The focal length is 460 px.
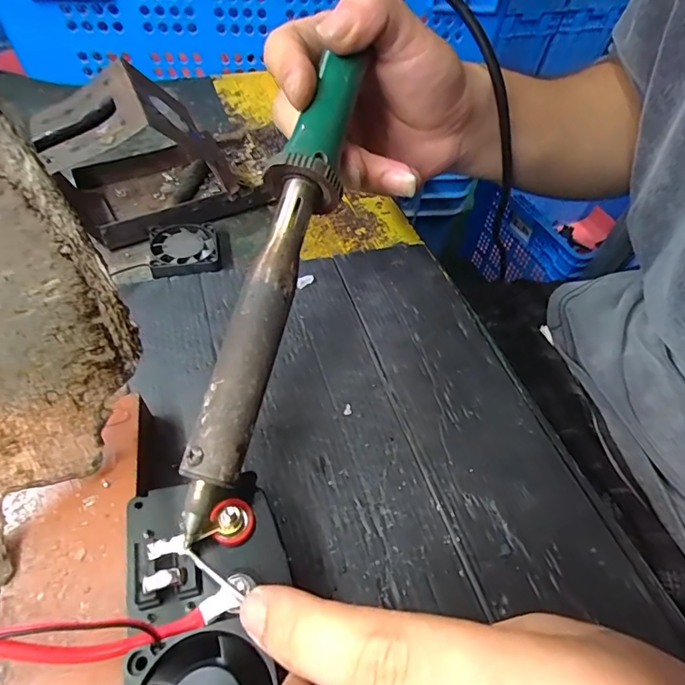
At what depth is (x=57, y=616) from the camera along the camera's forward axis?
0.490ft

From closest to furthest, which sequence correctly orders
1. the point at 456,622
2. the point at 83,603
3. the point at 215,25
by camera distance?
the point at 456,622 < the point at 83,603 < the point at 215,25

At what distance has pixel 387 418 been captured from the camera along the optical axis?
0.227 meters

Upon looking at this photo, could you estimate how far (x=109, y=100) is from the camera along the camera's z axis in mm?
261

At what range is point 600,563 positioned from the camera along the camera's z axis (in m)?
0.190

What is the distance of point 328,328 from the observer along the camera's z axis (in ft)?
0.849

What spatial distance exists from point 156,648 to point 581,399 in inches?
12.38

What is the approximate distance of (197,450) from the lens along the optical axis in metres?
0.152

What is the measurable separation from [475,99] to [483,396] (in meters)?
0.160

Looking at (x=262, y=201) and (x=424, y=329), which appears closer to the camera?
(x=424, y=329)

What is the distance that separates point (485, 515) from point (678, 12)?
289 mm

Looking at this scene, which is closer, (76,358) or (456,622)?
(456,622)

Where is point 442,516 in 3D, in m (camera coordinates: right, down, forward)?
(0.044, 0.076, 0.199)

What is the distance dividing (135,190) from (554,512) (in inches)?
13.00

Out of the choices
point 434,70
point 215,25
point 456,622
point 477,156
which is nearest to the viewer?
point 456,622

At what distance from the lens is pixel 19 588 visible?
6.05 inches

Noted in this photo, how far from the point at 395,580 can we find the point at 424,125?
0.221 m

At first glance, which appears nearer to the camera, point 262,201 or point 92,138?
point 92,138

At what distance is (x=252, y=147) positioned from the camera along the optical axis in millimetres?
350

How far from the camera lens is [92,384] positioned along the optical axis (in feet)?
0.567

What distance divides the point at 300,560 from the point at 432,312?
15.4 cm

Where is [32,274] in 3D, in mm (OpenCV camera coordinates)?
(-94, -21, 139)

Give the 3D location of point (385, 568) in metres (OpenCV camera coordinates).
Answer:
(0.017, 0.092, 0.184)
